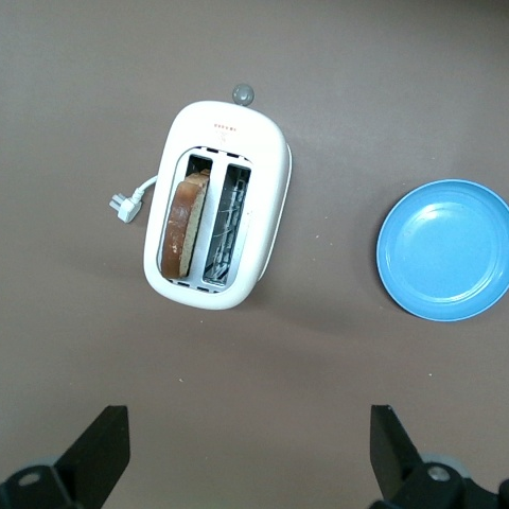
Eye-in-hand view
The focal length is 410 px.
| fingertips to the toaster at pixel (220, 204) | 303 millimeters |
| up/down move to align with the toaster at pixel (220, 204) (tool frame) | up 96 millimeters |
